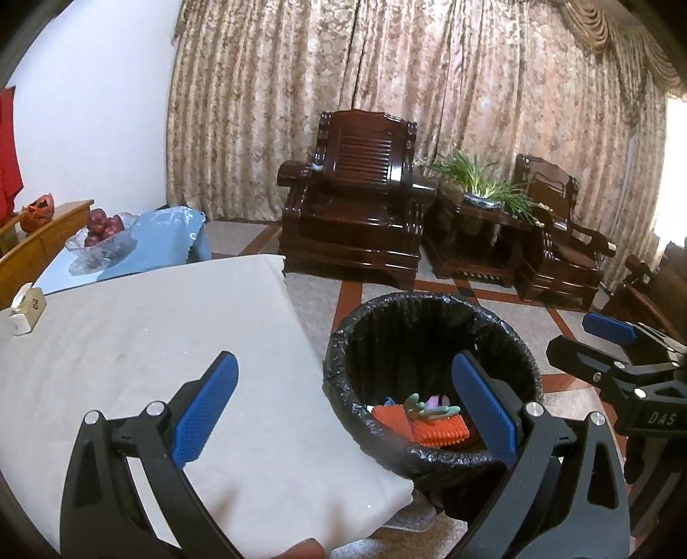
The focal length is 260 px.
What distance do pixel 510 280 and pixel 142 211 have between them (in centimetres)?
304.4

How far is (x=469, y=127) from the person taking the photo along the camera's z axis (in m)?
1.621

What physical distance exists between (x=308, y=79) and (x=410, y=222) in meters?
1.423

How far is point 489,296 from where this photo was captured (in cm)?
151.2

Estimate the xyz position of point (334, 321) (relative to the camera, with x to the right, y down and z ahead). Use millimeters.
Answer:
(-50, 179, 1202)

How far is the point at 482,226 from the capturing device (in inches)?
79.94

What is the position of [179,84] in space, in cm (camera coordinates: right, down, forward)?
(-155.0, -184.7, 156.0)

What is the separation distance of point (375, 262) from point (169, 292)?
3.630ft

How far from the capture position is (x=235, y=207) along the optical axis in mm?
2185

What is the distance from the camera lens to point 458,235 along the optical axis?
1.502 meters

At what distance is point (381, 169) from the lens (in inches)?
68.51

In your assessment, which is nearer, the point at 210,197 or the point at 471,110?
the point at 471,110

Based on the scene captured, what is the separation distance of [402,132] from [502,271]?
47.07 inches

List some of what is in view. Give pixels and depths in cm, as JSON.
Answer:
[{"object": "grey cloth", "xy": [150, 344], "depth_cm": 33.6}, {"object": "potted plant", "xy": [477, 180], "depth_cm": 145.9}, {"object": "black liner", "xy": [434, 318], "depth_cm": 48.1}]

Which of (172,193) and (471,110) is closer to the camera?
(471,110)

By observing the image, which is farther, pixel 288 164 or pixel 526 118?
pixel 526 118

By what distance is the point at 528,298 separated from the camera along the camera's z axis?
1.479 meters

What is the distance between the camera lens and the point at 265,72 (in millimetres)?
1580
